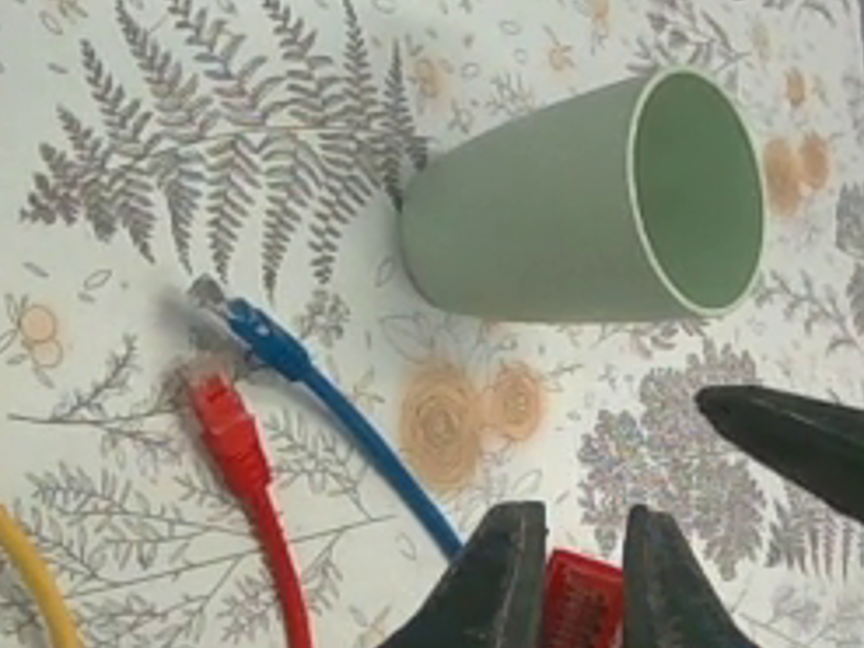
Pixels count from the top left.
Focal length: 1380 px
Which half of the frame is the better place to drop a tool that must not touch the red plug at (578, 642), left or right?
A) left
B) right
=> A
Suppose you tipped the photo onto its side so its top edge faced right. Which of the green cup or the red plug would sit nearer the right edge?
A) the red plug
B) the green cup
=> B
